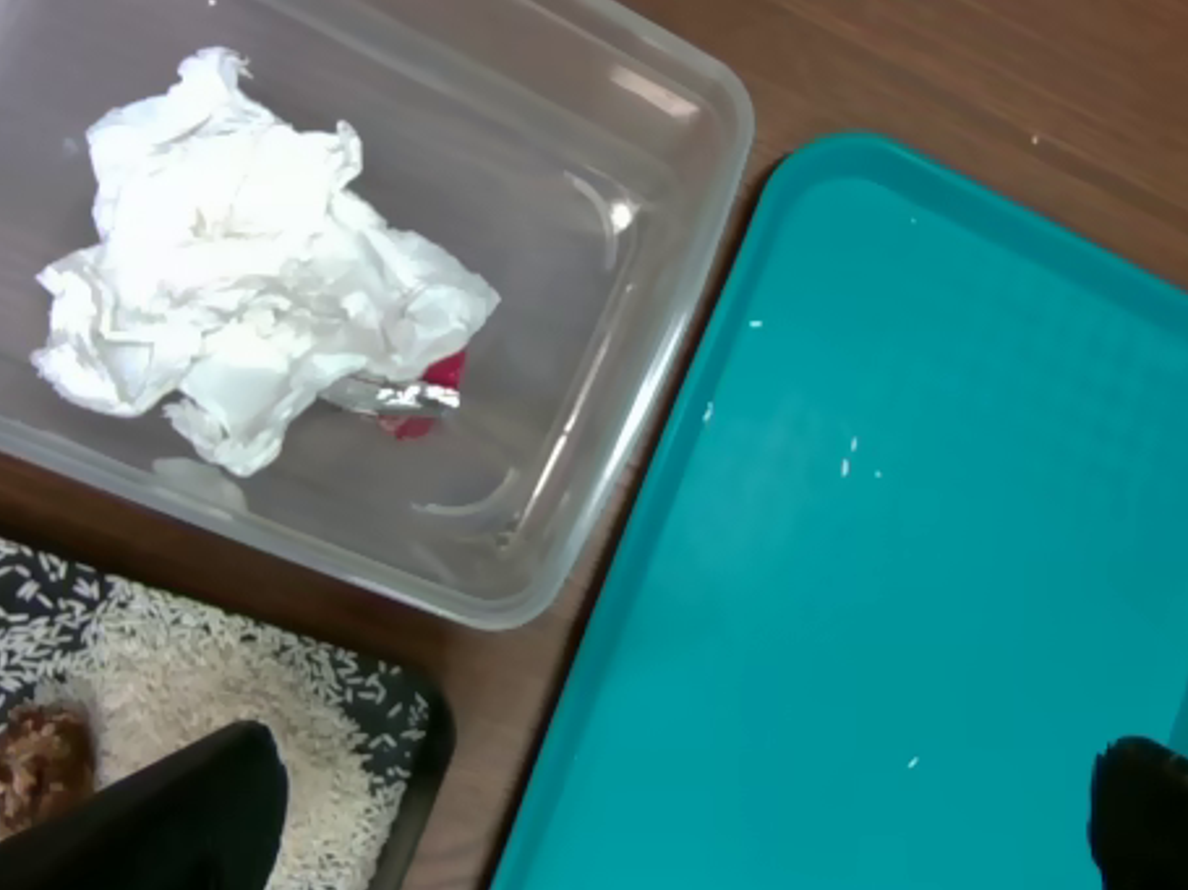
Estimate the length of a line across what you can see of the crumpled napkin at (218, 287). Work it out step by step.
True size ~ 11.6 cm
Endpoints: (84, 405), (362, 163)
Apparent size = sqrt((362 - 84)**2 + (405 - 163)**2) = 369 px
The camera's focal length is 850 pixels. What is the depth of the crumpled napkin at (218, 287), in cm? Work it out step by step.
Distance from the camera = focal length * true size / apparent size = 850 * 11.6 / 369 = 26.7 cm
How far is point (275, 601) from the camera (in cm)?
32.4
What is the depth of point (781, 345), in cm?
36.8
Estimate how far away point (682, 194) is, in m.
0.295
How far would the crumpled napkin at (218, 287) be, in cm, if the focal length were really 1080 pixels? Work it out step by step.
Distance from the camera = focal length * true size / apparent size = 1080 * 11.6 / 369 = 34.0 cm
